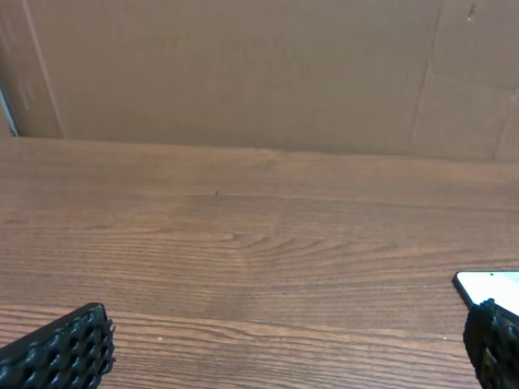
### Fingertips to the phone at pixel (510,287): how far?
321 mm away.

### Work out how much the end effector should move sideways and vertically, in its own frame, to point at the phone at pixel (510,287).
Move the gripper 214 mm to the right and 148 mm down.

